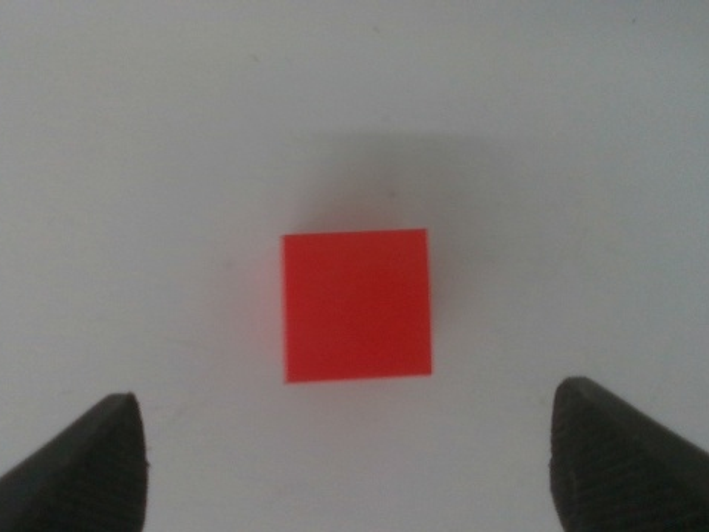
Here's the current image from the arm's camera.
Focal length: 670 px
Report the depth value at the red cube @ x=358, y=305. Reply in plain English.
The red cube @ x=358, y=305 is at a depth of 227 mm.

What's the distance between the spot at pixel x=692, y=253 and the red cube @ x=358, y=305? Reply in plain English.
Taking depth into account, the spot at pixel x=692, y=253 and the red cube @ x=358, y=305 are 158 mm apart.

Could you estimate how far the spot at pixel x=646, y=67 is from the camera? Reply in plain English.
The range from the camera to the spot at pixel x=646, y=67 is 296 mm.

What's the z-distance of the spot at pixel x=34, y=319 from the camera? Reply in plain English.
The depth of the spot at pixel x=34, y=319 is 265 mm.

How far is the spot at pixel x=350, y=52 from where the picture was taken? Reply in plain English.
In camera coordinates, the spot at pixel x=350, y=52 has a depth of 284 mm.

